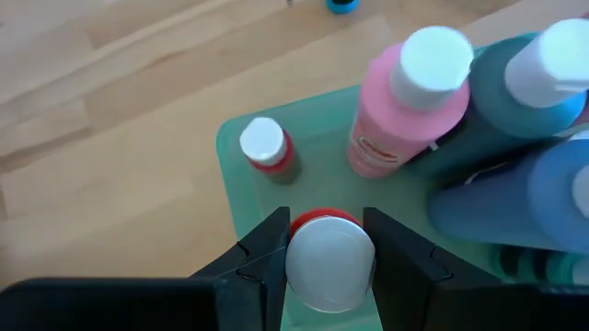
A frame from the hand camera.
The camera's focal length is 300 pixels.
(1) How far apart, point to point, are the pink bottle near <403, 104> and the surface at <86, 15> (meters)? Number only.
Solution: 0.372
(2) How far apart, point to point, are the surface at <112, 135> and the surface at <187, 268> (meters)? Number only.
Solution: 0.156
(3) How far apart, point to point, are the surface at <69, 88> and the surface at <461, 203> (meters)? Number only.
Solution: 0.387
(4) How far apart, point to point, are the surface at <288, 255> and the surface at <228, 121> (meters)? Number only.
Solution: 0.227
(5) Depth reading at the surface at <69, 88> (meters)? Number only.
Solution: 0.314
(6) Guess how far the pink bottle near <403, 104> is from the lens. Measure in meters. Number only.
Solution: 0.130
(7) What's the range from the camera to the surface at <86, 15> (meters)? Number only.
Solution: 0.328
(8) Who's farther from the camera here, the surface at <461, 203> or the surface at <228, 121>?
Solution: surface at <228, 121>
